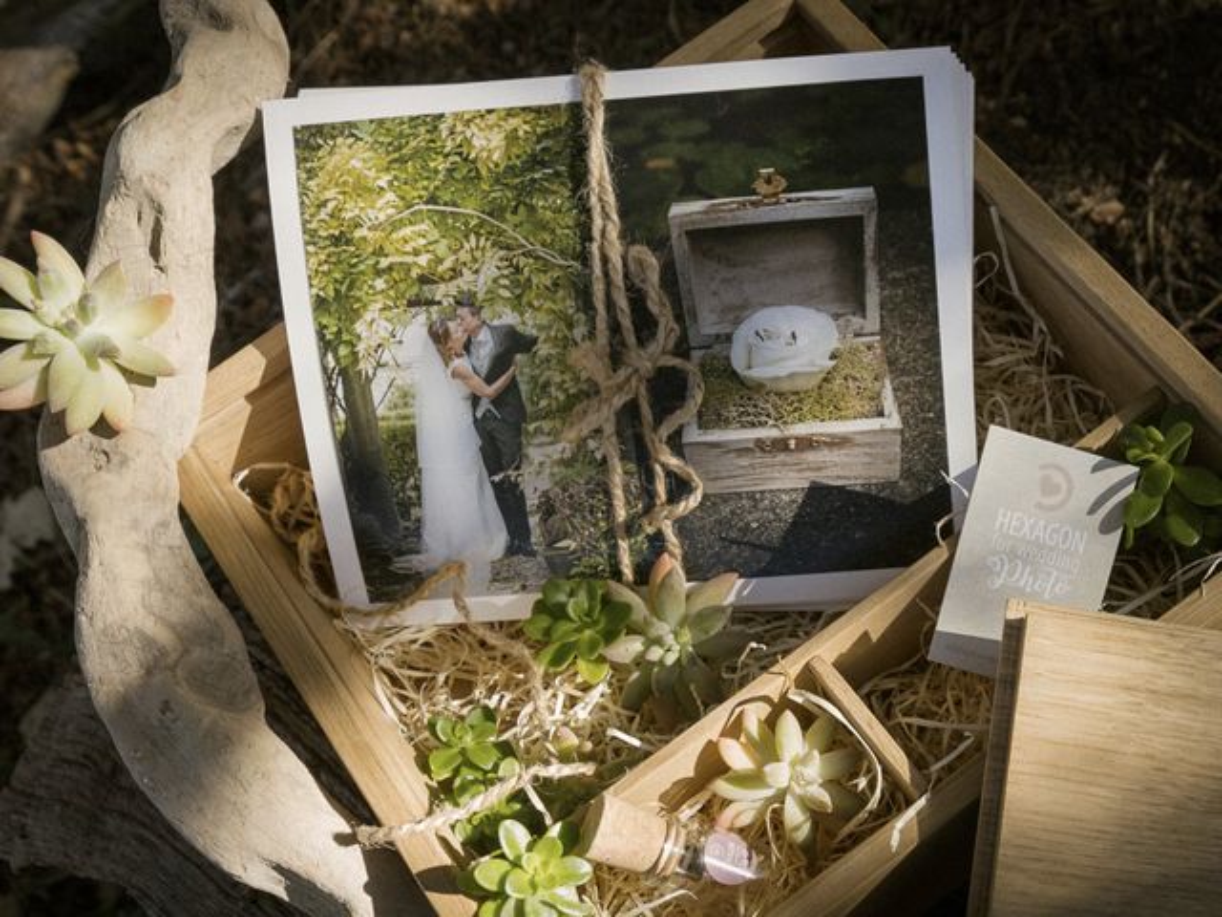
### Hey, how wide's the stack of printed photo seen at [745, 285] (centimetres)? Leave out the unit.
22.9

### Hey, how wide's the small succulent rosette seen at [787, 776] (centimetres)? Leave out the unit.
4.5

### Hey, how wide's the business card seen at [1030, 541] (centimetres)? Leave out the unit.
5.3

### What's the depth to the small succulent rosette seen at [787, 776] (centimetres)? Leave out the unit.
60.9

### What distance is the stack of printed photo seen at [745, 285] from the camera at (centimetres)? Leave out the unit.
65.7

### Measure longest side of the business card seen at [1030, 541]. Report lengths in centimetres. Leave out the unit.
8.3

